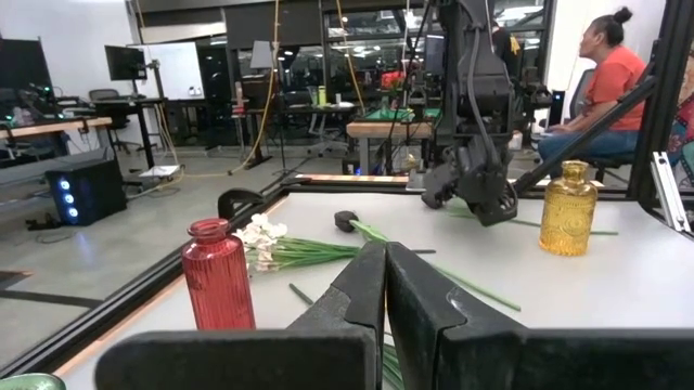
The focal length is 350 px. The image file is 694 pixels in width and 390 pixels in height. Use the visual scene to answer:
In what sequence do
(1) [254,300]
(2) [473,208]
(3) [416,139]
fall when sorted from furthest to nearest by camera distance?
(3) [416,139], (2) [473,208], (1) [254,300]

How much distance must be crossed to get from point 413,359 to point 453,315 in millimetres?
18

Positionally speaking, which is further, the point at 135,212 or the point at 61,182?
the point at 135,212

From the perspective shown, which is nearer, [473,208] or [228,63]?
[473,208]

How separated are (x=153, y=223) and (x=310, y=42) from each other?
10.785 ft

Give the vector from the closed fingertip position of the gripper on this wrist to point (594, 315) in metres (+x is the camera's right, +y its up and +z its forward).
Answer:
(0.248, -0.105, 0.259)

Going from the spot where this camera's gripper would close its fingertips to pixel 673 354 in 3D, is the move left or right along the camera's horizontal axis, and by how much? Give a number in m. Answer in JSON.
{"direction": "right", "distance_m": 0.023}

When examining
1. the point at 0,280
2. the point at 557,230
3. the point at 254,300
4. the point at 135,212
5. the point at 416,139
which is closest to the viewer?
the point at 254,300

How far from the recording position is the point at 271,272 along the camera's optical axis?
0.485 metres

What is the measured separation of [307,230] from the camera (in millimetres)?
614

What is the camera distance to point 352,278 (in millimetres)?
79

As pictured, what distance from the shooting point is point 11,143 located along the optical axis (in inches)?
107.61

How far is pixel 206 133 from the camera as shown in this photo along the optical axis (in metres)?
5.345

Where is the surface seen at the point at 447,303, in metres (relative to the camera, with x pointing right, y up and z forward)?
(0.018, -0.020, 0.067)

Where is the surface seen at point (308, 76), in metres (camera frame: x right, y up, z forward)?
(-0.593, 1.721, 4.939)

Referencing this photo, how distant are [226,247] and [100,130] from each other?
3991 mm

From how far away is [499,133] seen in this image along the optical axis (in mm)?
459

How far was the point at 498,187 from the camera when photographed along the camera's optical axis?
0.465 meters

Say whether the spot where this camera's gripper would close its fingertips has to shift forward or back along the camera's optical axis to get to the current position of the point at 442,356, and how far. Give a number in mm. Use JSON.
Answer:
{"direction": "back", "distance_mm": 52}

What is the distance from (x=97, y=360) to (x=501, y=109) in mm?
534

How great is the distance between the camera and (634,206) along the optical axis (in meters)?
0.653

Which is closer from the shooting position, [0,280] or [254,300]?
[254,300]

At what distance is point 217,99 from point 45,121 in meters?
2.352

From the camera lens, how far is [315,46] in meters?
4.933

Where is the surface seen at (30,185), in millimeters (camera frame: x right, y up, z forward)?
(-2782, 111, 3025)

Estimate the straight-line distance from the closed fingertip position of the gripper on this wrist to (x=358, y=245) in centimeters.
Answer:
44.4

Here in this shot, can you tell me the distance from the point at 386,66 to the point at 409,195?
4589mm
